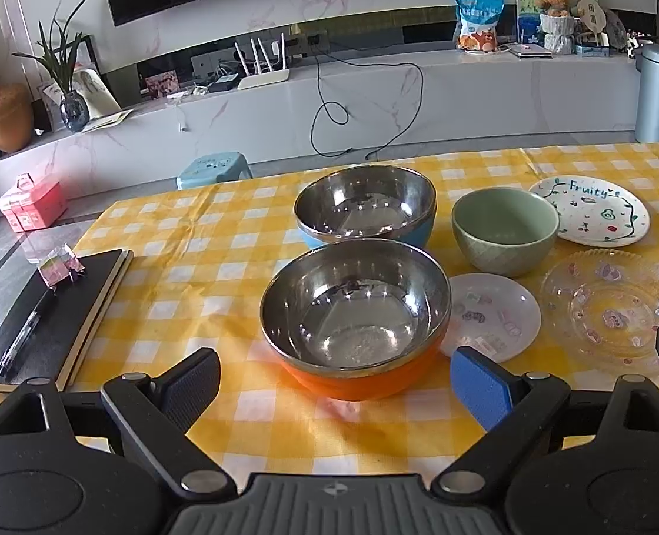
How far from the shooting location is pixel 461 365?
5.31 inches

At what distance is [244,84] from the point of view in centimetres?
148.7

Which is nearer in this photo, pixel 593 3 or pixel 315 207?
pixel 315 207

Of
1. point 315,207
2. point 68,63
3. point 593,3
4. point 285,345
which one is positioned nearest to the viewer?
point 285,345

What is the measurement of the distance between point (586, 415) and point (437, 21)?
1750 millimetres

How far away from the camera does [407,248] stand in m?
0.31

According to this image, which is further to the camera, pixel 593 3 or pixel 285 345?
pixel 593 3

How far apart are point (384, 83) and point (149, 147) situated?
932mm

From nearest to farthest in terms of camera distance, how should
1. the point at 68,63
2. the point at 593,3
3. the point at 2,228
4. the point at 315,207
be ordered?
1. the point at 315,207
2. the point at 593,3
3. the point at 68,63
4. the point at 2,228

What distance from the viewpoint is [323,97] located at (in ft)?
4.75

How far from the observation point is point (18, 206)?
1.51 m

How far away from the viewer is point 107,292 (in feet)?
1.40

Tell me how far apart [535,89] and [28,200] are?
2.02 meters

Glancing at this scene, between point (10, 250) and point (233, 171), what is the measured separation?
1115 mm

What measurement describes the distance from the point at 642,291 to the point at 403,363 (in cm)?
24.4

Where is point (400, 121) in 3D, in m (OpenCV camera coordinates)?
(0.253, -0.516, 1.482)

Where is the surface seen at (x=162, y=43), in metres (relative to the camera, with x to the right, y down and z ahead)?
(-0.697, -0.921, 1.560)

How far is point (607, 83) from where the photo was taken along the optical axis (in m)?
1.31

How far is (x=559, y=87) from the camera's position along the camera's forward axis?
1.35 meters

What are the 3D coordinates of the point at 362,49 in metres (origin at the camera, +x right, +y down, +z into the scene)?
(0.127, -0.855, 1.571)

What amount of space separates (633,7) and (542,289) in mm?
1845

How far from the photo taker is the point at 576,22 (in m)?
1.29

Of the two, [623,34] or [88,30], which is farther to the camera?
[88,30]
